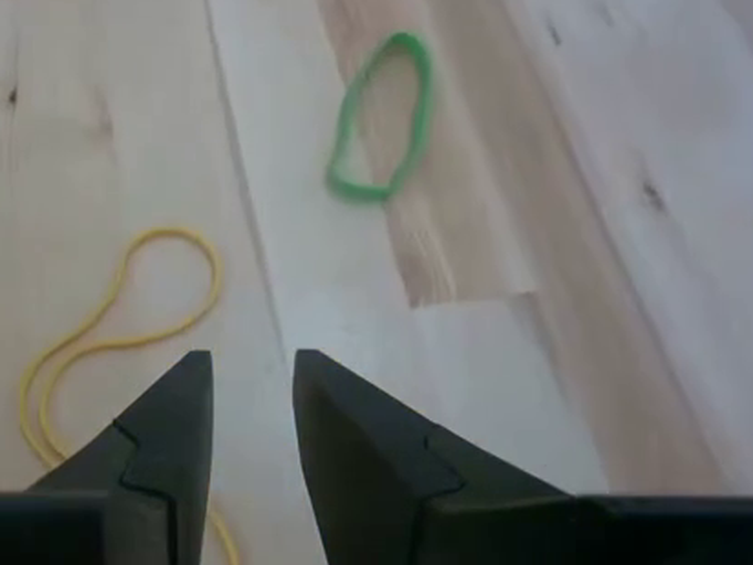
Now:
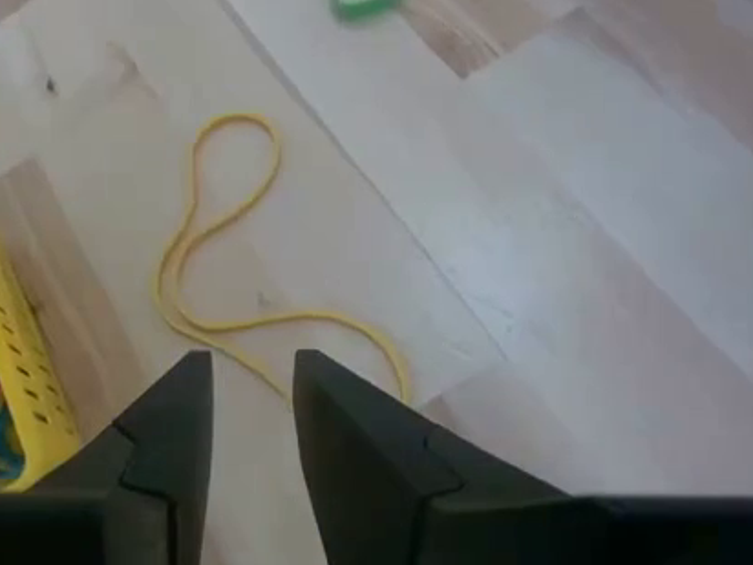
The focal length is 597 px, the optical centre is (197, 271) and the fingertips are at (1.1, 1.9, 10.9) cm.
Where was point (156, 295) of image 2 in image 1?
[22, 387]
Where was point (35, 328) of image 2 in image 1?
out of view
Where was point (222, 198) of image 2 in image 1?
[135, 316]
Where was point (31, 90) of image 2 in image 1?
out of view
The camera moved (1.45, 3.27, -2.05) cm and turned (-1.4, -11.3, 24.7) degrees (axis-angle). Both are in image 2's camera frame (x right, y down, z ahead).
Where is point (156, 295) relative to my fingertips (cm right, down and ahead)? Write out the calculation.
Match in image 1: (22, 387)
Lens distortion: small
With the camera's turn undone = (22, 387) rotated by (1.4, 11.3, -24.7) degrees = (200, 405)
Disparity in y = 405 - 295 = 110 px
Pixels from centre = 405 - 271 = 134 px
Depth = (focal length × move down - pixels from centre × move ahead) / disparity = (597 × 3.27 - 134 × (-2.05)) / 110 = (1952.19 - (-274.7)) / 110 = 2226.89 / 110 = 20.2 cm
Right of the camera = (x - centre x) × depth / focal length = (156 - 197) × 20.2 / 597 = -1.4 cm
Down from the camera = (y - centre y) × depth / focal length = (295 - 271) × 20.2 / 597 = 0.8 cm
From the fingertips = (right, down, depth) - fingertips = (-1.4, 0.8, 20.2) - (1.1, 1.9, 10.9) = (-2.5, -1.1, 9.3) cm
Between the fingers? no
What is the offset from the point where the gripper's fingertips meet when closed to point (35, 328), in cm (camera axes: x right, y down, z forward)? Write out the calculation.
Match in image 1: out of view, so can't triangulate
Estimated depth ≈ 20.1 cm
Right of the camera = (x - centre x) × depth / focal length = (35 - 197) × 20.1 / 597 = -5.5 cm
Down from the camera = (y - centre y) × depth / focal length = (328 - 271) × 20.1 / 597 = 1.9 cm
From the fingertips = (right, down, depth) - fingertips = (-5.5, 1.9, 20.1) - (1.1, 1.9, 10.9) = (-6.6, 0.0, 9.2) cm
Between the fingers? no
